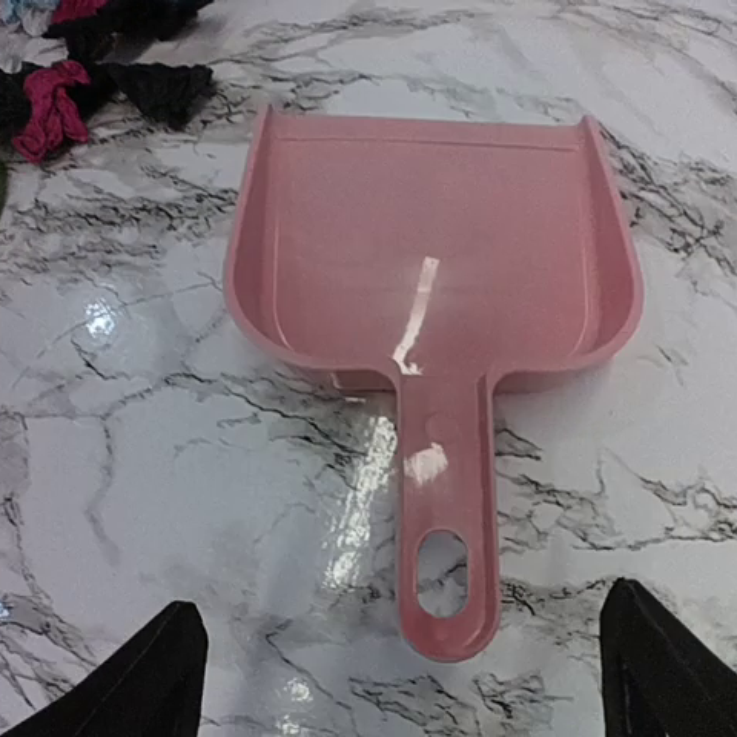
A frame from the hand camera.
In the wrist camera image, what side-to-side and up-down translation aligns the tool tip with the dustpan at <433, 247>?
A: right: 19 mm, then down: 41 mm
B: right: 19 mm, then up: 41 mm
B
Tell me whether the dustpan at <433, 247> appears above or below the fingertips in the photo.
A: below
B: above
B
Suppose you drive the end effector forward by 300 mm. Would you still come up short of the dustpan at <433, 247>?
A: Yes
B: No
B
